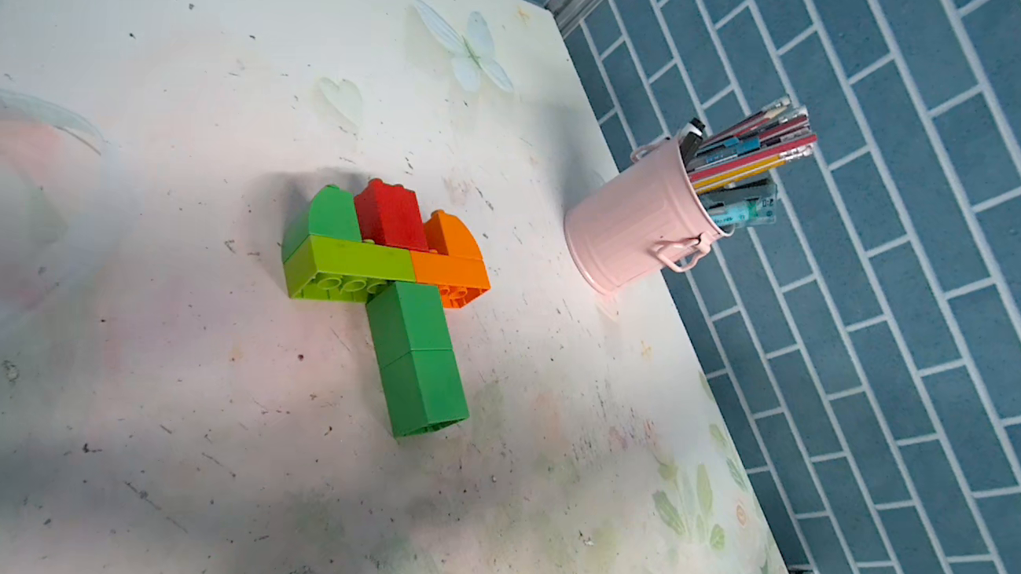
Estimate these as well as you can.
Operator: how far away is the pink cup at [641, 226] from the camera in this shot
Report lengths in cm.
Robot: 45.8
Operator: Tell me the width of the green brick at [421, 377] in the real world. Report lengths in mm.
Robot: 43
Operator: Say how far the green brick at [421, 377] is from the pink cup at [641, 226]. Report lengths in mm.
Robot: 276
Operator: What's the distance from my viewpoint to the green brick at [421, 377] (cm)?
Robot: 28.8
